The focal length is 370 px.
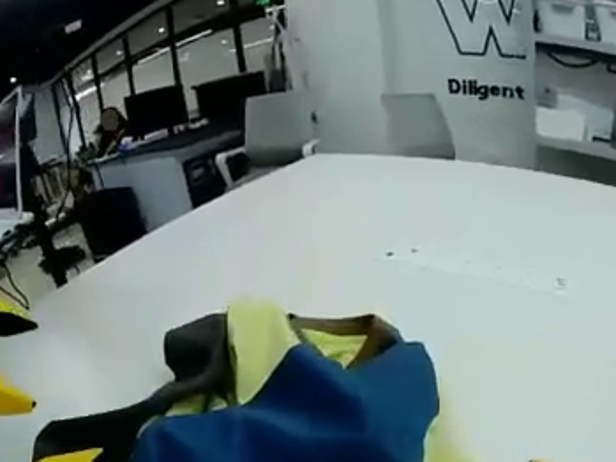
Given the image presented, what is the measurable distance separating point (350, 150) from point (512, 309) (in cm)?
229.6

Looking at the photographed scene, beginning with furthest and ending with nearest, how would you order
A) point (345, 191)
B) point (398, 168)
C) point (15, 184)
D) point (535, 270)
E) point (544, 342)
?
1. point (398, 168)
2. point (345, 191)
3. point (15, 184)
4. point (535, 270)
5. point (544, 342)

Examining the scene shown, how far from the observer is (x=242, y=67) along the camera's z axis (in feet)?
11.838

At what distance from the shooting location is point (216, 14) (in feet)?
11.505

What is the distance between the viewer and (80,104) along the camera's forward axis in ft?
16.876

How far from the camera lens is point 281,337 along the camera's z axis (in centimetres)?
27.4

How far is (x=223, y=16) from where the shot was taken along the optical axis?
3.473 metres

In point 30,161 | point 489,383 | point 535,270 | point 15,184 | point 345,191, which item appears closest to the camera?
point 489,383

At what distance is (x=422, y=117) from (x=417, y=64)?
0.696 m

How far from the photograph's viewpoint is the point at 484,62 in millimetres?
2134

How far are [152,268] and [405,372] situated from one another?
44.7 cm

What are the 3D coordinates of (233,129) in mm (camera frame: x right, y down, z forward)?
(-496, -703, 2448)

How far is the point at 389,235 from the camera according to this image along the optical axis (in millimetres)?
551

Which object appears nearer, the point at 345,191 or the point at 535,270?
the point at 535,270

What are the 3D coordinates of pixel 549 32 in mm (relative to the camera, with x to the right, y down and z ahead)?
(1211, -1087, 1423)

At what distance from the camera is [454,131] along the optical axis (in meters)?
2.407

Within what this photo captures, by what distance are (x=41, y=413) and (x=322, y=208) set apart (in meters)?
0.556

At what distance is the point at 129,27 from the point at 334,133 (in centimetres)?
357.4

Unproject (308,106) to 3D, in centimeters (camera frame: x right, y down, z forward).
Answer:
(0.1, -82.5, 236.6)

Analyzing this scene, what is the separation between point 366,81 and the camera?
233.3 cm

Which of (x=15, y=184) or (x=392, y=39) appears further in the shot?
(x=392, y=39)

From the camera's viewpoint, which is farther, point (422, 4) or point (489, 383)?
point (422, 4)

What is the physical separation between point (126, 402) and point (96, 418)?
0.072 meters
